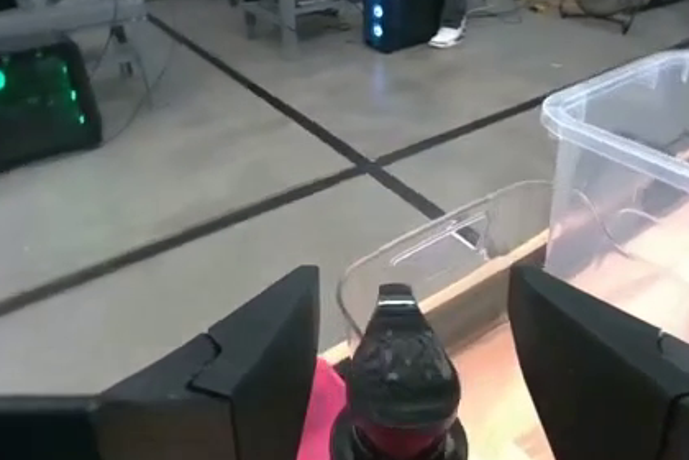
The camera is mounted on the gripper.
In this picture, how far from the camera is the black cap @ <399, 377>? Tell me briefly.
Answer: Roughly 0.10 m from the viewpoint.
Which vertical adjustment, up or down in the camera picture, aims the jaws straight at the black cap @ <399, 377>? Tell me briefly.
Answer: Down, as the camera sees it.
